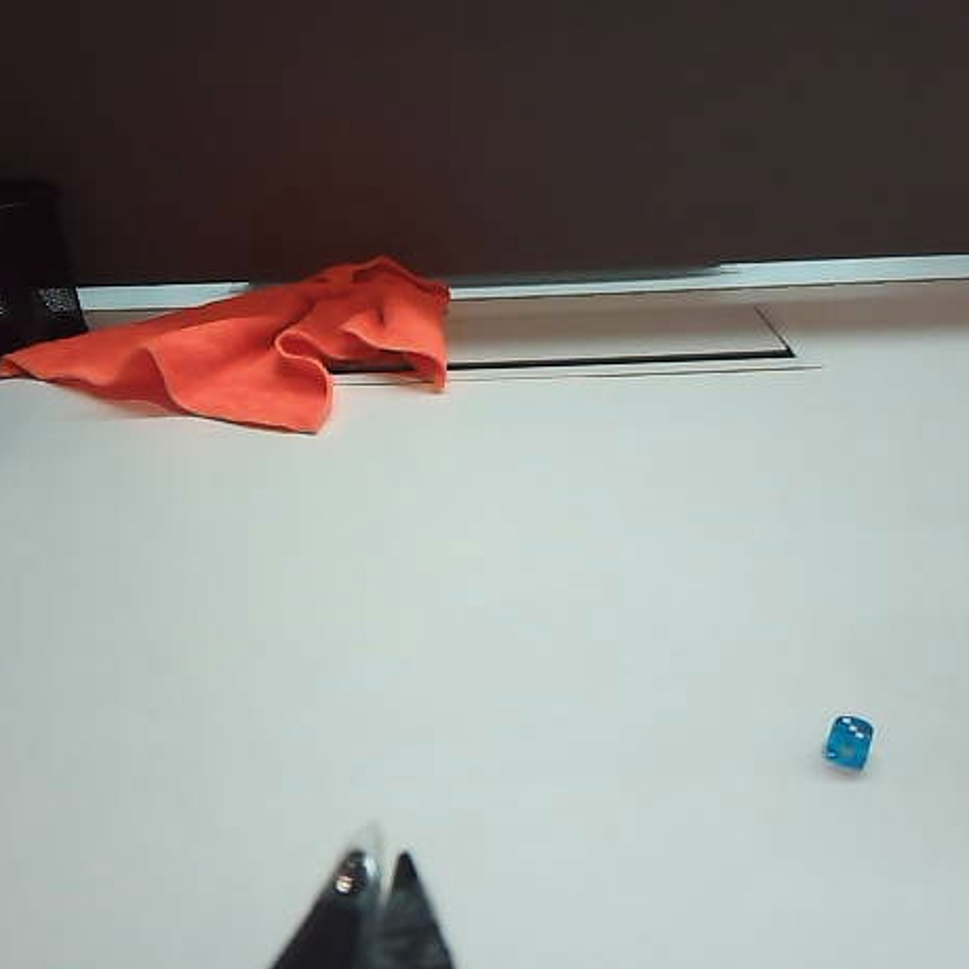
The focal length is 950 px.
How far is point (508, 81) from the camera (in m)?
0.611
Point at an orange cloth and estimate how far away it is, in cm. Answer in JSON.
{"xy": [247, 357], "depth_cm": 58.0}
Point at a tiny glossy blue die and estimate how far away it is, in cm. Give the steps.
Position in the image: (852, 732)
Opposite edges: (841, 766), (857, 716)
Size in pixels = √((857 - 841)² + (766 - 716)²) = 52 px
Physical size ≈ 1.6 cm
Depth = focal length × physical size / size in pixels = 950 × 1.6 / 52 = 29.2 cm
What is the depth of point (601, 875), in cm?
26.9
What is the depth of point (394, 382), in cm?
57.7
